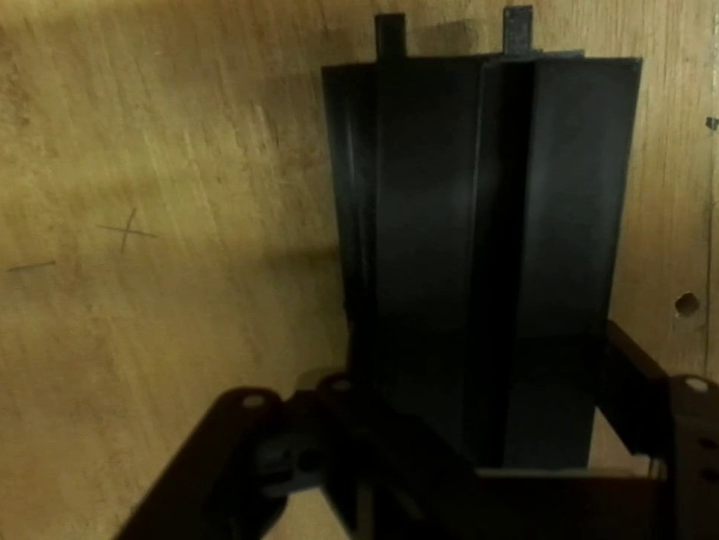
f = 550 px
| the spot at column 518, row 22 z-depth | 0.151 m |
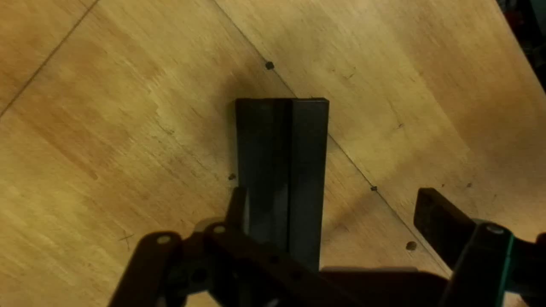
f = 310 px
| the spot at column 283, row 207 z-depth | 0.227 m |
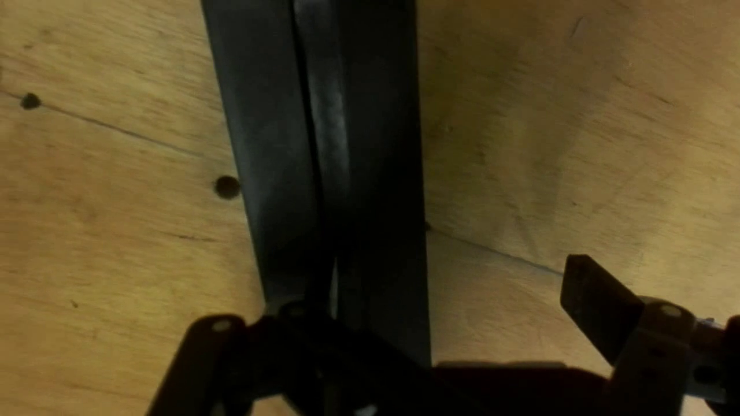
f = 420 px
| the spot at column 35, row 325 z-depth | 0.179 m |
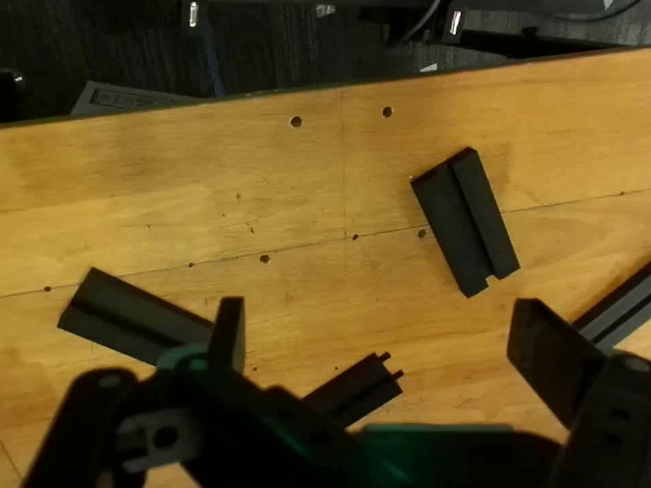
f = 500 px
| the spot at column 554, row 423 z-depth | 0.688 m |
